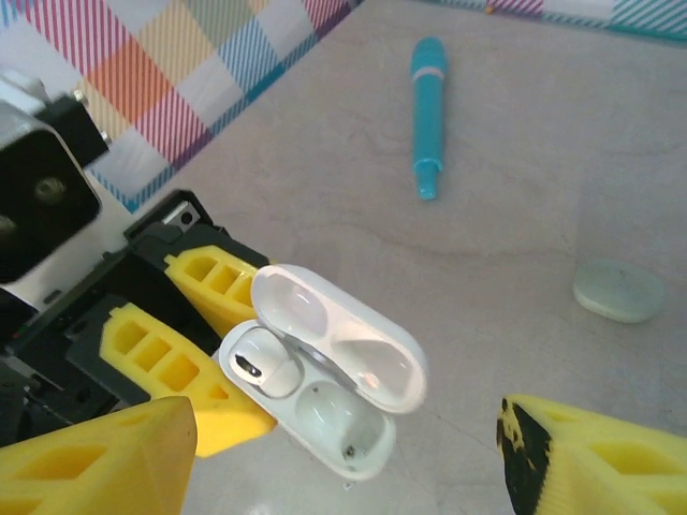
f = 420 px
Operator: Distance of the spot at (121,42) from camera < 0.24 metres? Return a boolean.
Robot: False
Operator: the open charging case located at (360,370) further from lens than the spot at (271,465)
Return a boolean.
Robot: False
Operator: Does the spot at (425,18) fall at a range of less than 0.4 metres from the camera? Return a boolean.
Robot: False
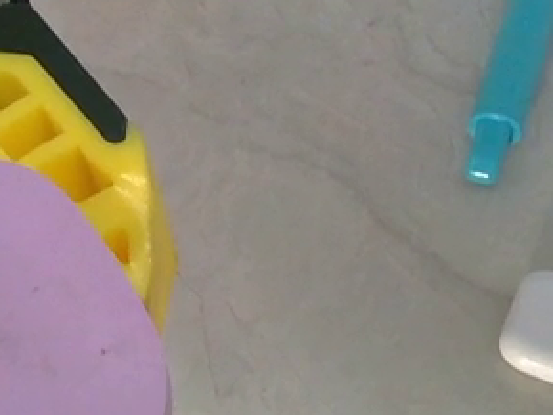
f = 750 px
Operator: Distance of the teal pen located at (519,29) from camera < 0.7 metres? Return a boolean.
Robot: True
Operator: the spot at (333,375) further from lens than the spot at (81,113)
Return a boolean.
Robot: True
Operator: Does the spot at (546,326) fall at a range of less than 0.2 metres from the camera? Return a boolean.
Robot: False
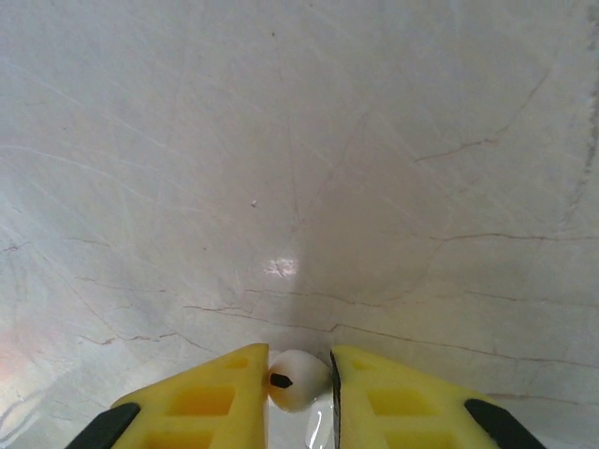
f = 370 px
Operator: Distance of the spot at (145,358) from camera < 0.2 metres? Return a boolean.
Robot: True
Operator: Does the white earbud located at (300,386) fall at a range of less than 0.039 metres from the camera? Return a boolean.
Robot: False
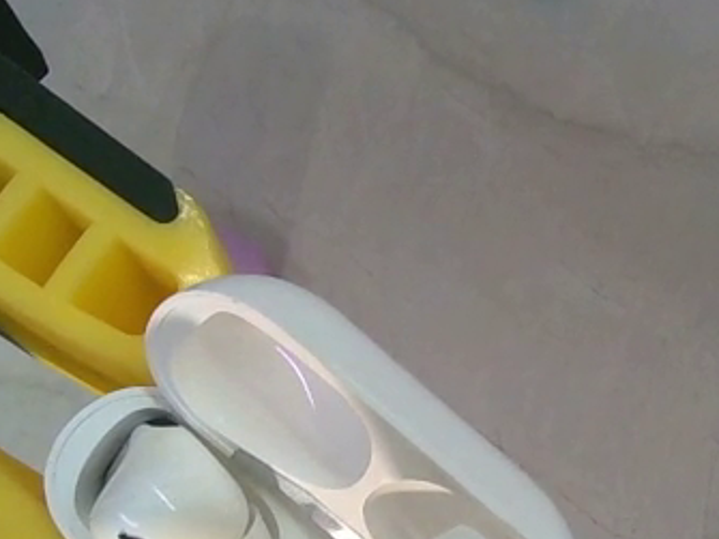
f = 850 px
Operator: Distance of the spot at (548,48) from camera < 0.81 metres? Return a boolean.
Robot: True
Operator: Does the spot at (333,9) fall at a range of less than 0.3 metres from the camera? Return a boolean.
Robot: False
